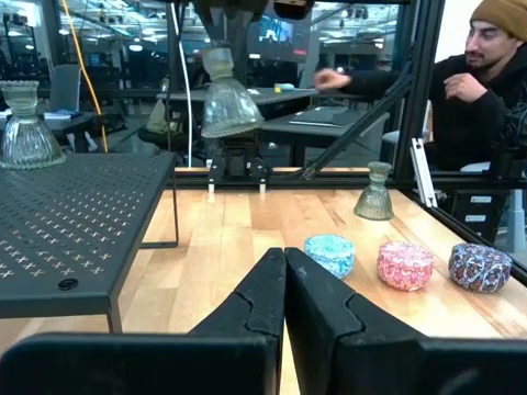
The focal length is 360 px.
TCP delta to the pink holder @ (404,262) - Right 0.171 m, down 0.152 m, forward 0.267 m
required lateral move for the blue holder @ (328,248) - Right
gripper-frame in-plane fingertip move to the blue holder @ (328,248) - Right 0.088 m, down 0.148 m
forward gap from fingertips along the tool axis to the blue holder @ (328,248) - 0.294 m
